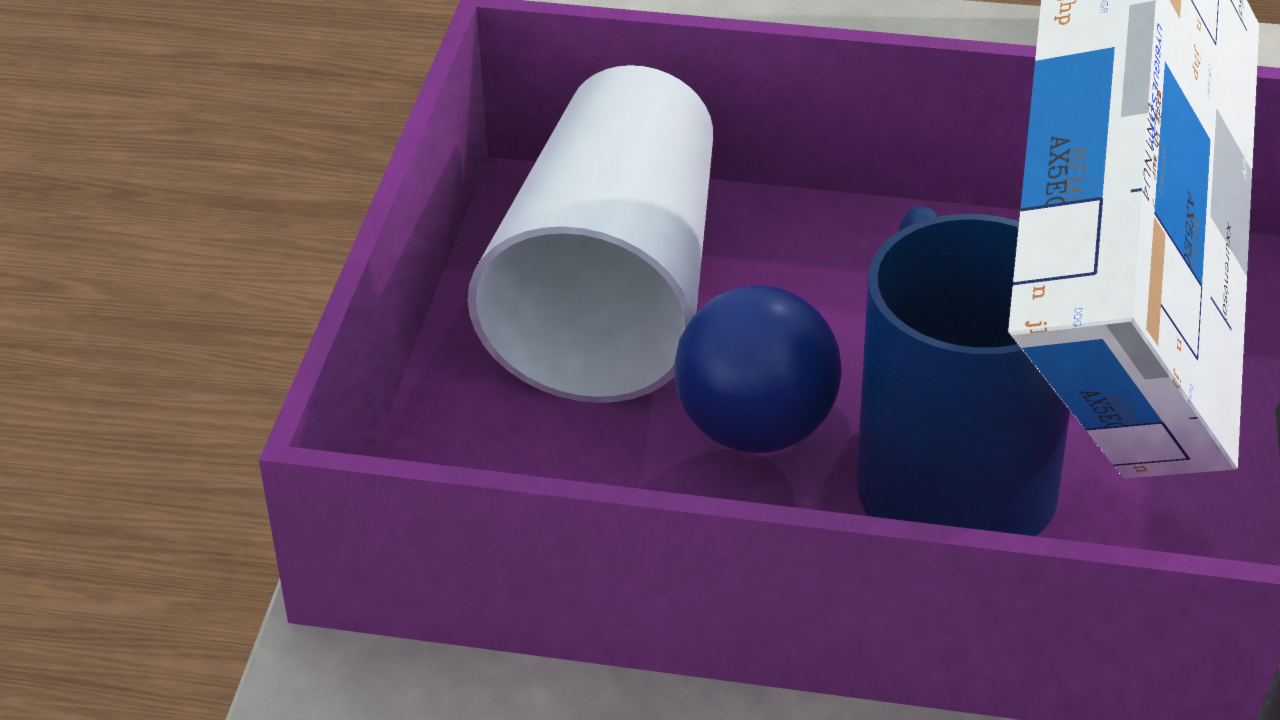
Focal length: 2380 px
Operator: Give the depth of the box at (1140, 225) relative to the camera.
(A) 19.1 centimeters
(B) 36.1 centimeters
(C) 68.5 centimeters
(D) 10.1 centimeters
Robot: C
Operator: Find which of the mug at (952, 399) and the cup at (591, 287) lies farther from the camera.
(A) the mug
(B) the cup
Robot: B
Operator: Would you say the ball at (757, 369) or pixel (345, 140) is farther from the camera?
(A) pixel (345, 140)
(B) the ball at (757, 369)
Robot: A
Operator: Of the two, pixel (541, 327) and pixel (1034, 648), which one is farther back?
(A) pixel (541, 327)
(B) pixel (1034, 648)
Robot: A
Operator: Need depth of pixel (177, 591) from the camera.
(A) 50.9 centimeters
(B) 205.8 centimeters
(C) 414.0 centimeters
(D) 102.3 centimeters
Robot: B
